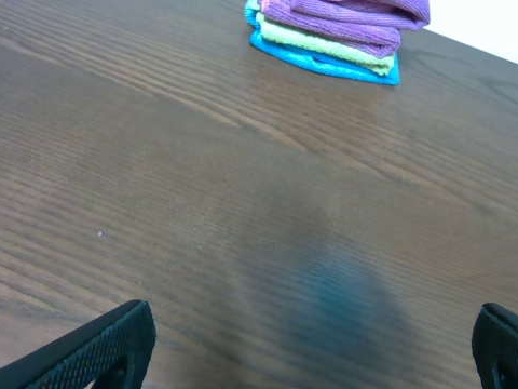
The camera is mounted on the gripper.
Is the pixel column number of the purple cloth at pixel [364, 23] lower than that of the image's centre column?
No
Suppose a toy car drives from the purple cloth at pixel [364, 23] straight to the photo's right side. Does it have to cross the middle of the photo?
No
